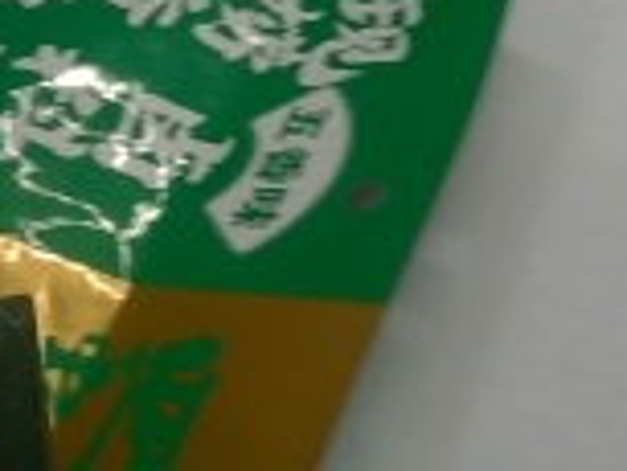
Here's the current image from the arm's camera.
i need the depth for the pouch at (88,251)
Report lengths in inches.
6.6
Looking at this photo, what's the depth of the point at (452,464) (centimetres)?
14.7
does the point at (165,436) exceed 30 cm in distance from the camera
No.
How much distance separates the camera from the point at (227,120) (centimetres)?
18.3
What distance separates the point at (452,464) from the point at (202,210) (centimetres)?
6.5
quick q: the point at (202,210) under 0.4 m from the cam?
Yes.
